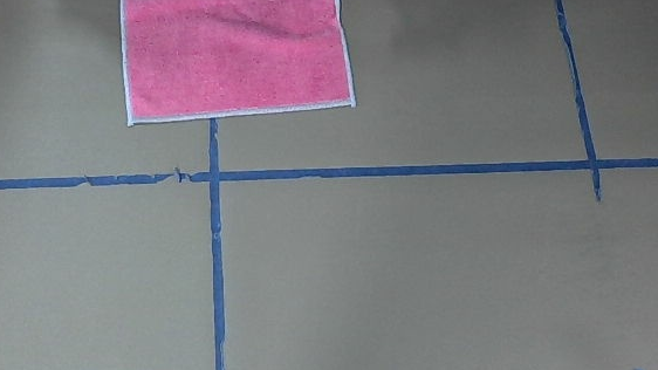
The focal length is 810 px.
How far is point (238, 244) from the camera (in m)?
0.807
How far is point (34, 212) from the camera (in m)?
0.811
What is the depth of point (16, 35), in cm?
89.1
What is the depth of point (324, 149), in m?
0.851
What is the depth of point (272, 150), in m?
0.848
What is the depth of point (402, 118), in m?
0.872
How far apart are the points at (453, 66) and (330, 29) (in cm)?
14.2
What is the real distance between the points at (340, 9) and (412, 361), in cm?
38.2
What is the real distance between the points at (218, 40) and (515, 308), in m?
0.413
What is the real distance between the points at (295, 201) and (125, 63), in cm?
23.8
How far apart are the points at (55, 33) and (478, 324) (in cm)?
53.7
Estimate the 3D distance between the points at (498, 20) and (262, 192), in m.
0.339
